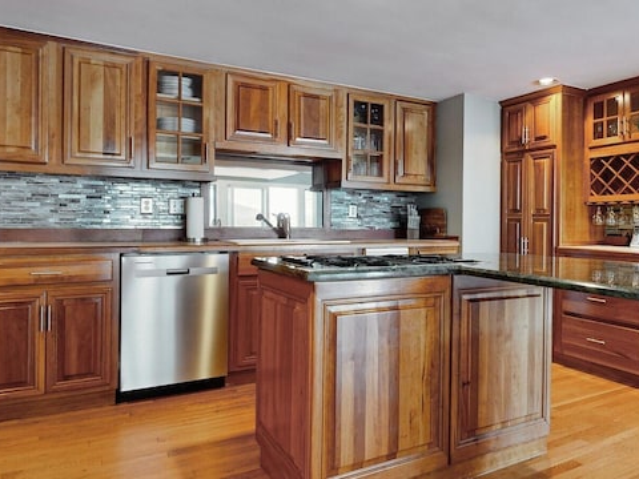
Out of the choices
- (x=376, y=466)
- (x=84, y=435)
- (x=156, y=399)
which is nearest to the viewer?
(x=376, y=466)

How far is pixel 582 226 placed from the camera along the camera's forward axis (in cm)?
403

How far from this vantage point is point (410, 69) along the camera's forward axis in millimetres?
3601

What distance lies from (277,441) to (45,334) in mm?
1582

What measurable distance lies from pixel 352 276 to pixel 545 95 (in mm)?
3056

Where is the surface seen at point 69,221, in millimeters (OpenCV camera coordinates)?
(-1634, -118, 3412)

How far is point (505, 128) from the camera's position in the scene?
4.32m

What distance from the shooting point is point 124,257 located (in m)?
2.98

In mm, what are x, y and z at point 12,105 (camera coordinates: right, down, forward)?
(-1776, -777, 3034)

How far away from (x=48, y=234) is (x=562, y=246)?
3.67 m

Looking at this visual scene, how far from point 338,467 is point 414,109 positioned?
3305 millimetres

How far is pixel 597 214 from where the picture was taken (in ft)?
13.3

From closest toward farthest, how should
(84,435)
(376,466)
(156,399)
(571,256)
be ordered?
(376,466)
(84,435)
(156,399)
(571,256)

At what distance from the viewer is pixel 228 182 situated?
389 cm

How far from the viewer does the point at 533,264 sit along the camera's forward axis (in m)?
2.04

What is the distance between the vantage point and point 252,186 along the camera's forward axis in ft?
13.0

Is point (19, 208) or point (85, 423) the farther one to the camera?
point (19, 208)

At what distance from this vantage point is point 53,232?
133 inches

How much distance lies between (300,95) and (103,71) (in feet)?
4.42

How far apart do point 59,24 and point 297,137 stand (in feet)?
5.39

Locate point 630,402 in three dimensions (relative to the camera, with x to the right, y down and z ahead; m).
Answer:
(1.87, 0.98, 2.94)

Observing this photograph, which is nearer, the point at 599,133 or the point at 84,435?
the point at 84,435

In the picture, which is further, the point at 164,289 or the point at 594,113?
the point at 594,113
